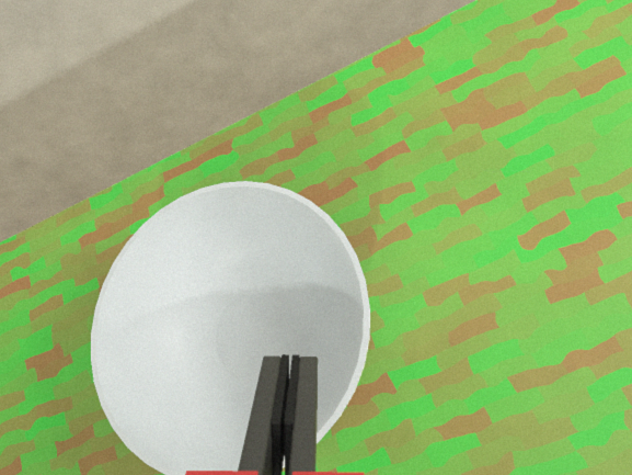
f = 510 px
Which of the spot at pixel <456, 434> and the bowl at pixel <221, 318> is the camera farther from? the bowl at pixel <221, 318>
Which object lies further away from the lens, the spot at pixel <100, 8> or the spot at pixel <162, 394>? the spot at pixel <100, 8>
Report the depth value at the spot at pixel <532, 213>. Answer in centimetres. 29.1 centimeters
How far away does the spot at pixel <71, 87> sit from the point where this was shot? Answer in centimetres. 74.5 centimeters
From the viewpoint of this shot, is the spot at pixel <29, 336> under 20 centimeters away? True or false? false
From the viewpoint of this shot, is the spot at pixel <502, 12> under 53 centimeters away? True or false? true
What is the Euclidean distance between the bowl at pixel <221, 318> and the spot at pixel <100, 8>? Answer in centimetres. 52.0 centimeters
